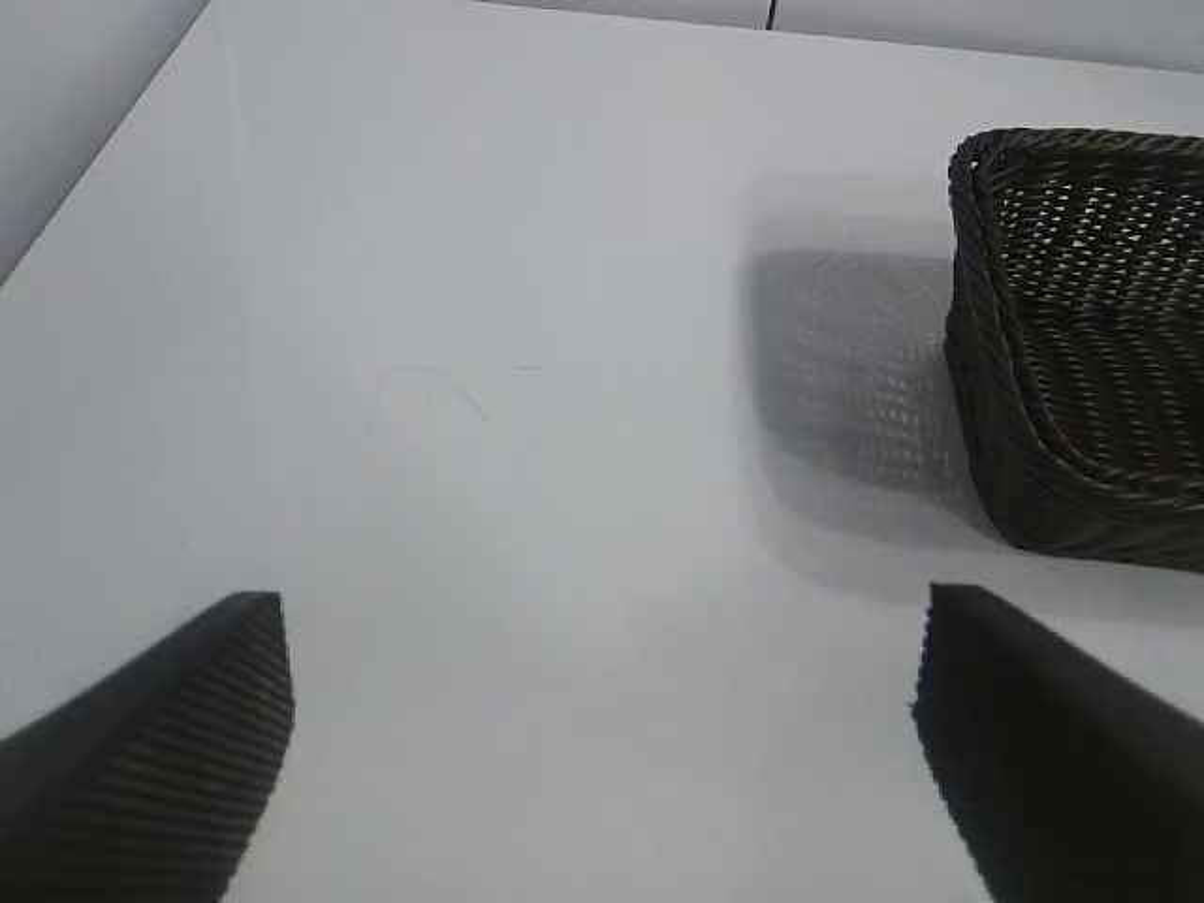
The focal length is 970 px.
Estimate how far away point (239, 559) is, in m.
0.387
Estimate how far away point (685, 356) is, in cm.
47.7
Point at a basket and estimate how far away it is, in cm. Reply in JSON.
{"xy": [1077, 318], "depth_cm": 49.6}
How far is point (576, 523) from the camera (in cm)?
41.0
